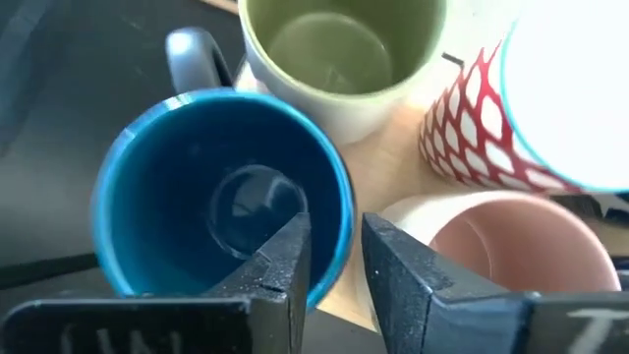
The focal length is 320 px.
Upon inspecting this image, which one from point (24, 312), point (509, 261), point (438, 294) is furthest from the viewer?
point (509, 261)

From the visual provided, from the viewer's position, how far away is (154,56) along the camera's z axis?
0.269 m

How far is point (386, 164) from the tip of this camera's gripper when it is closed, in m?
0.124

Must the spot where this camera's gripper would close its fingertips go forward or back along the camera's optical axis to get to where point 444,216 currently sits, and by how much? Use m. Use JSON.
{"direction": "forward", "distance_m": 0.023}

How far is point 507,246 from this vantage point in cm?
19.7

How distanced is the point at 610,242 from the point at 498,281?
0.304ft

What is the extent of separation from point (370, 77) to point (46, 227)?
274 millimetres

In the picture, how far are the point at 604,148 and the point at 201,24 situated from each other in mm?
285

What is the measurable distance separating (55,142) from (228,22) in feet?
0.568

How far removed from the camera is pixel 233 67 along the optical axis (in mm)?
271

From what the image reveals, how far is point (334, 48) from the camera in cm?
22.6

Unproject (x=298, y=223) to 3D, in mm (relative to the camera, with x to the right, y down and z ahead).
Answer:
(-5, 13, 94)

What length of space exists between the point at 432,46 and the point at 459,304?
133mm

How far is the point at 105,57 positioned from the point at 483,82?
0.940 ft

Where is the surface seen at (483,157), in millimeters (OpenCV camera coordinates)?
(77, -9, 144)

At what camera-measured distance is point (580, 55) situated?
11.8 centimetres

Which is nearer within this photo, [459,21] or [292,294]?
[292,294]

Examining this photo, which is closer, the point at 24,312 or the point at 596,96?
the point at 24,312

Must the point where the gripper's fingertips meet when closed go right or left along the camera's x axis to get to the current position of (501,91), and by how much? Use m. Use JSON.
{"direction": "right", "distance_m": 0.061}

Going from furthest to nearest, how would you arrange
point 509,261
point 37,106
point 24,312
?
1. point 37,106
2. point 509,261
3. point 24,312

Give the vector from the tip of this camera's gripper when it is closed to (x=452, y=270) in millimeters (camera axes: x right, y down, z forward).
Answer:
(18, 1, -44)

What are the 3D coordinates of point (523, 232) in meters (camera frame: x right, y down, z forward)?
(0.114, 0.030, 0.172)

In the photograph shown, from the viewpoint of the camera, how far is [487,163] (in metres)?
0.144

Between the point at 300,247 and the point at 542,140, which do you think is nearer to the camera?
the point at 300,247

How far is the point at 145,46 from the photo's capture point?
0.269 meters

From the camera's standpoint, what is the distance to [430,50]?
0.480 feet

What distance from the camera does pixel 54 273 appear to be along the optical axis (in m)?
0.245
